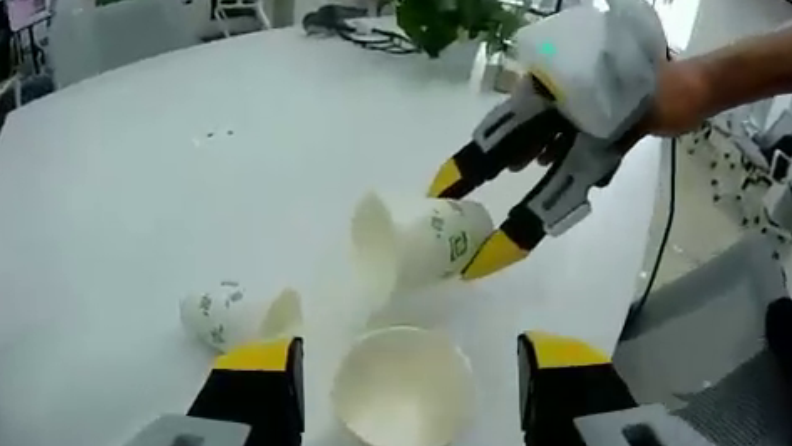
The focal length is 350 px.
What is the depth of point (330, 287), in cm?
32.7
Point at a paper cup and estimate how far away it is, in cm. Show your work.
Location: (411, 242)
Endpoints: (417, 286), (424, 198)
Span in pixels = sqrt((424 - 417)**2 + (286 - 198)**2) = 88 px
True span ~ 5.9 cm
Distance = focal length * true span / span in pixels = 350 * 5.9 / 88 = 23.5 cm
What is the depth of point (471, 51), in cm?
86.2
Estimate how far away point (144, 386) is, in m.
0.19
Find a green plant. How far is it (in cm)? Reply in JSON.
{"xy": [444, 5], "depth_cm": 72.1}
